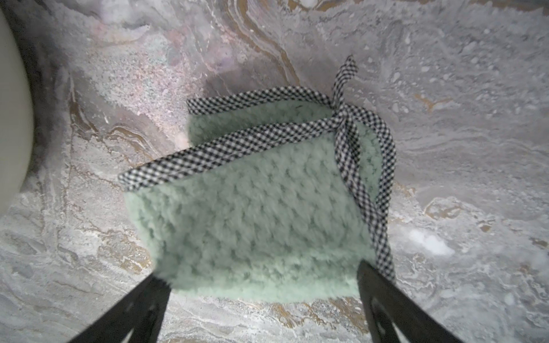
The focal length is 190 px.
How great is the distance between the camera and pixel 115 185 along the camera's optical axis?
0.17 m

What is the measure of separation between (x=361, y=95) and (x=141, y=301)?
0.14 m

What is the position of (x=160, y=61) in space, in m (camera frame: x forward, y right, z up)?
(0.134, -0.074, 0.069)

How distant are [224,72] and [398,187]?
139mm

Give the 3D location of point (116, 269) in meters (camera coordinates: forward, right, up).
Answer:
(0.195, -0.152, -0.096)

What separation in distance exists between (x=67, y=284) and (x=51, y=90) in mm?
196

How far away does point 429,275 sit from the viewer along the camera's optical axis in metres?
0.14

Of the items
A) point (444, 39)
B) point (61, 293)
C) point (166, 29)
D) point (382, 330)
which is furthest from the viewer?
point (61, 293)

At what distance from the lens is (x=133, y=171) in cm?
8.7

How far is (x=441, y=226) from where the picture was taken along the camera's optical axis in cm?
13.4

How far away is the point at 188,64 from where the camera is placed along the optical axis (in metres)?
0.13

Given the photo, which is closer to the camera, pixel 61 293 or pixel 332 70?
pixel 332 70

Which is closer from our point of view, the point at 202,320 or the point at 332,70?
the point at 332,70

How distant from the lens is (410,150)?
12.4 centimetres

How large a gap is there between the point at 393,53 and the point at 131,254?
0.854 feet

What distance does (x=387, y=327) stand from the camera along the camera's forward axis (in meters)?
0.08

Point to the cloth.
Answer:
(253, 222)

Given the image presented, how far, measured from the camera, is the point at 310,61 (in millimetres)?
119
